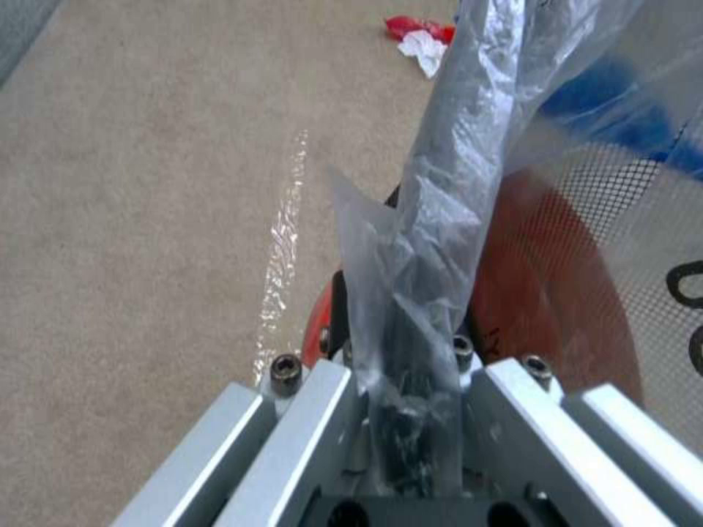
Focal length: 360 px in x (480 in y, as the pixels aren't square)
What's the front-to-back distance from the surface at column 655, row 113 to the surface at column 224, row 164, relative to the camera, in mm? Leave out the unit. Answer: 472
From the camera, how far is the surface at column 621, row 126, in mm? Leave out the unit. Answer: 165
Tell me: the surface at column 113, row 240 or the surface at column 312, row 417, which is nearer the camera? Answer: surface at column 312, row 417
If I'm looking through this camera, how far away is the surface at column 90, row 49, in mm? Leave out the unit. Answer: 714
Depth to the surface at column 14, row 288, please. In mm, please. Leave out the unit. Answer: 493
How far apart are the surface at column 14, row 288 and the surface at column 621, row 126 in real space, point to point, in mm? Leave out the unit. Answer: 685
